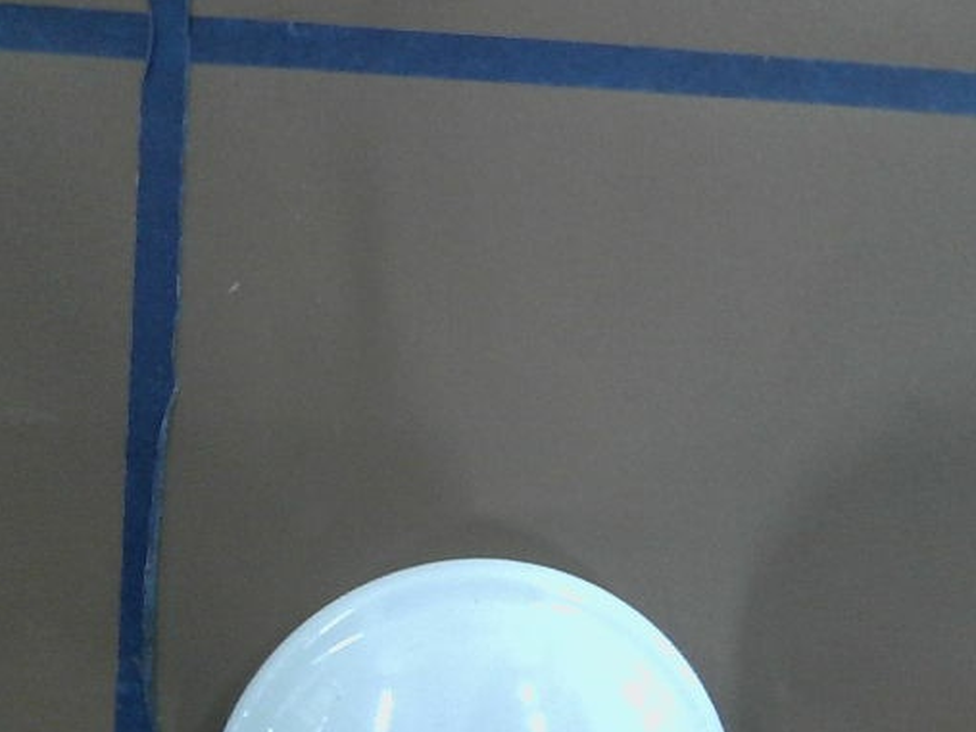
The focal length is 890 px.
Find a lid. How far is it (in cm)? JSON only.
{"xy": [479, 704], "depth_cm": 17.9}
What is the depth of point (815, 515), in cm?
19.9
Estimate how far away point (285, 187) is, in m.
0.189
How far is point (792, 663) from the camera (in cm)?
19.9
